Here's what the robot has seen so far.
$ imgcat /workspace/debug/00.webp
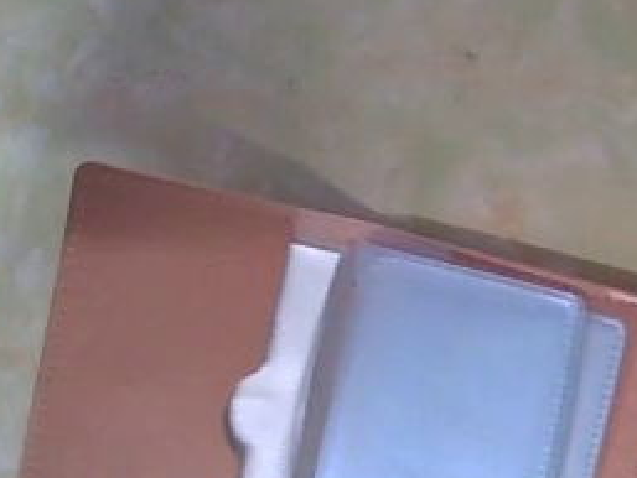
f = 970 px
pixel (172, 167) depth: 282 millimeters
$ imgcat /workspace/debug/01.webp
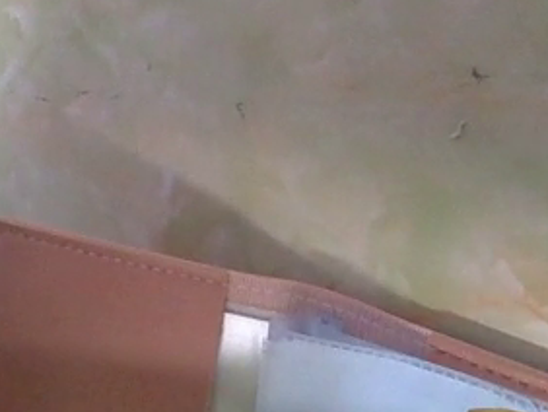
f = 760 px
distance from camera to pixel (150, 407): 166 millimeters
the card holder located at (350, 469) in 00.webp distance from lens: 234 millimeters
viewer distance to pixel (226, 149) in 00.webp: 270 millimeters
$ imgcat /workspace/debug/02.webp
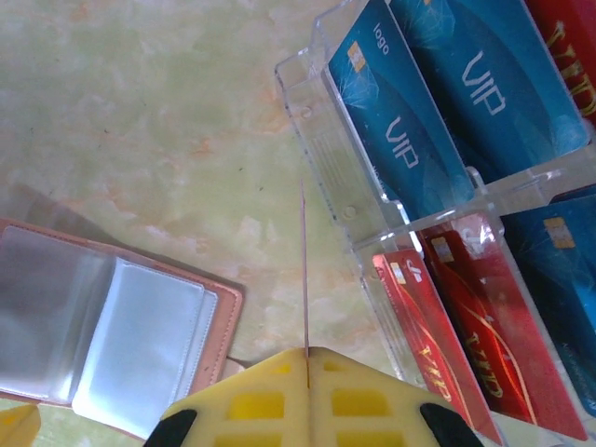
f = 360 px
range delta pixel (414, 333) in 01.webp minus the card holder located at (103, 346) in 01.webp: -22 millimeters
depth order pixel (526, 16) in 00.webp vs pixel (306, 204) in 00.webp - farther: pixel (306, 204) in 00.webp
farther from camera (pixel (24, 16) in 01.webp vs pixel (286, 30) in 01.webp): pixel (24, 16) in 01.webp
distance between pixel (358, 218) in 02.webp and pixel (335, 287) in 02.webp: 41 millimeters
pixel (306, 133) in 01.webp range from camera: 154 millimeters
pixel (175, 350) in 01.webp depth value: 162 millimeters
